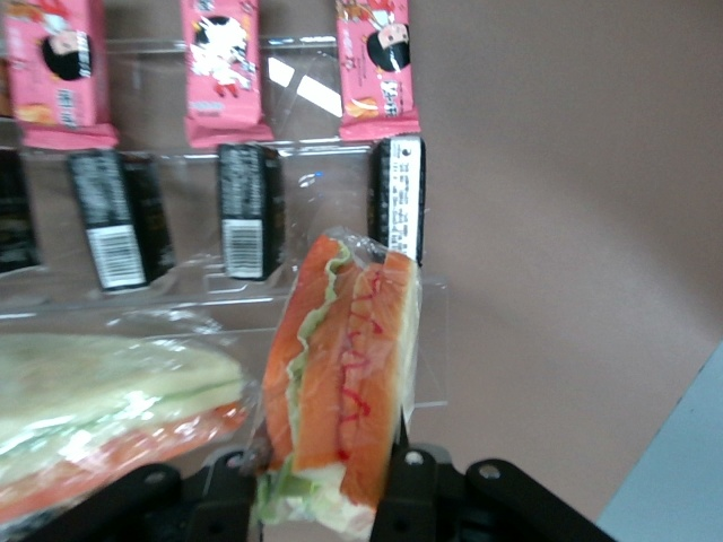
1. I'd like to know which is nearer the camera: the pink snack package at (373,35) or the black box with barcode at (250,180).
The nearer one is the black box with barcode.
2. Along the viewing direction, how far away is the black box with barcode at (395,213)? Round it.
Close to 24 cm.
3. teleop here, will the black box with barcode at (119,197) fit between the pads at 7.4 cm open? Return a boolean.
true
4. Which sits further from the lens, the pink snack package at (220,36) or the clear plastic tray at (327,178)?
The more distant is the clear plastic tray.
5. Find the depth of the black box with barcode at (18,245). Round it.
Close to 25 cm.
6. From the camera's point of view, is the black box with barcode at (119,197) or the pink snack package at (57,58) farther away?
The pink snack package is the more distant one.
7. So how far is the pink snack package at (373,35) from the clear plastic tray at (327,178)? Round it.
About 12 cm apart.
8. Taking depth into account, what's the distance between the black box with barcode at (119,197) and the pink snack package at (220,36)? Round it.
It's about 13 cm.
